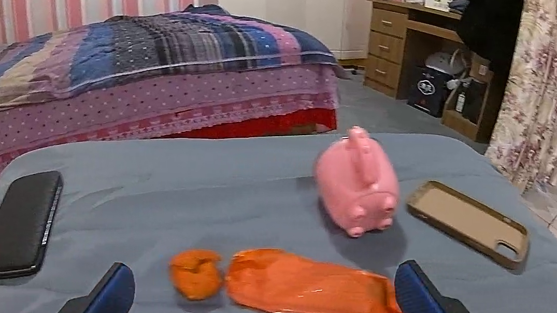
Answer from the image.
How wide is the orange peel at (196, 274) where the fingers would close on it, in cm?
4.0 cm
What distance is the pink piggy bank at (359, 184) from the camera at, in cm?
26.5 cm
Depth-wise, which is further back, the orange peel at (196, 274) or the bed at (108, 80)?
the bed
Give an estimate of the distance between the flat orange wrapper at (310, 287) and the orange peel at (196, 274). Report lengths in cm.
8.8 cm
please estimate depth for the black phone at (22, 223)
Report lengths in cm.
26.4 cm
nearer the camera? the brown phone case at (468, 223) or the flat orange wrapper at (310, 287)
the flat orange wrapper
